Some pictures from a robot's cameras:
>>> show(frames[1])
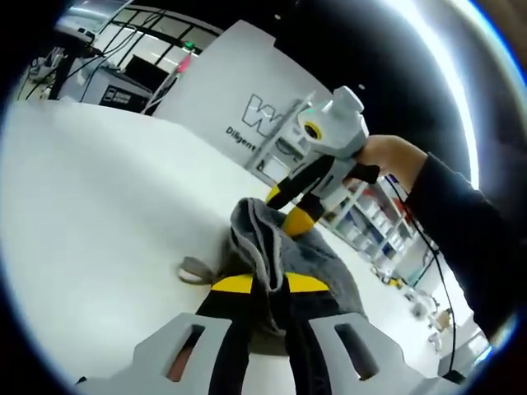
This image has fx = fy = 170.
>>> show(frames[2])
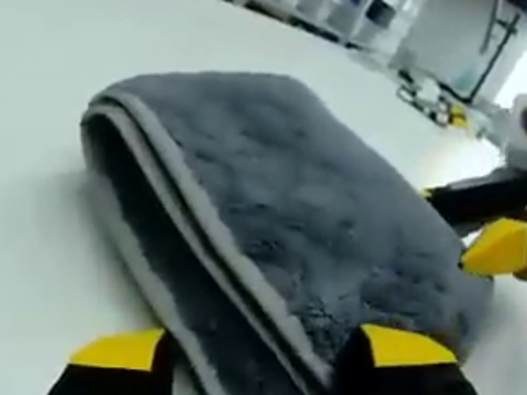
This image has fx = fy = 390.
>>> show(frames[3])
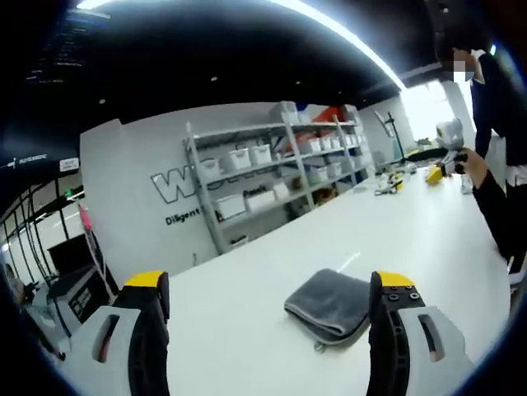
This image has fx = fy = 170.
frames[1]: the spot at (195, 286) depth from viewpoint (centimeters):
11.3
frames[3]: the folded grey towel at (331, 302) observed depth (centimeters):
29.7
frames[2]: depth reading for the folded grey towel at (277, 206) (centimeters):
13.8
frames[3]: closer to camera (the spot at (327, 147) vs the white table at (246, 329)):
white table at (246, 329)
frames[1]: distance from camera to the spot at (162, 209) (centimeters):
16.7
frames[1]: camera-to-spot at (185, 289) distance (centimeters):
10.4
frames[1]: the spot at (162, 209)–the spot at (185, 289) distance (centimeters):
9.8
